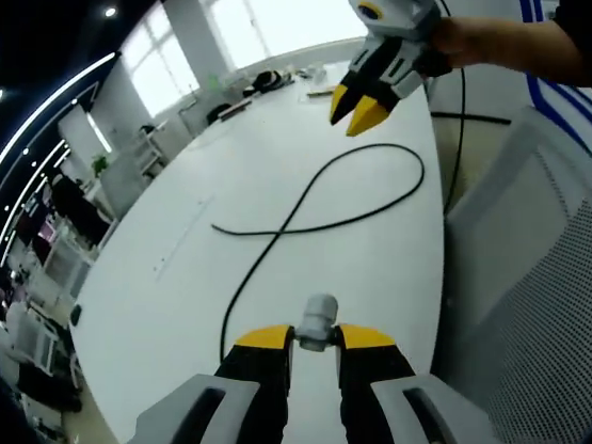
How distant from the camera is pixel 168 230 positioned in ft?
1.935

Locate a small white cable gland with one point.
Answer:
[318, 319]

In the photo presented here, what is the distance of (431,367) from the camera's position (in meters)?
0.192

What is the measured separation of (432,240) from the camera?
29.9 cm

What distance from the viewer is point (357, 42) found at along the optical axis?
159.6 centimetres

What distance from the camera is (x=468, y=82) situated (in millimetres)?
1341

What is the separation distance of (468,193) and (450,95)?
7.011ft

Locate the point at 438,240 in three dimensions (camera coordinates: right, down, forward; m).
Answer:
(0.218, 0.029, 0.294)

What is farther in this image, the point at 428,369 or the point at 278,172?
the point at 278,172

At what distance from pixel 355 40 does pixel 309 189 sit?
2.081 metres

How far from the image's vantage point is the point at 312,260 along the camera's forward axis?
35.6 cm

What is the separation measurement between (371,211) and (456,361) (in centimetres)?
27.6

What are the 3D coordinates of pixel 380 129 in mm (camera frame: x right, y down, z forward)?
(229, -257, 555)

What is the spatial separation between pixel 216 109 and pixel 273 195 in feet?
3.984

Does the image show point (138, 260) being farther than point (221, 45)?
No

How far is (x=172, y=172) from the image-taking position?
921 millimetres

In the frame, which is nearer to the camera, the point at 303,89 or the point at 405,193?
the point at 405,193

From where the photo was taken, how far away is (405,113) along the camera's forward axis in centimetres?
58.3
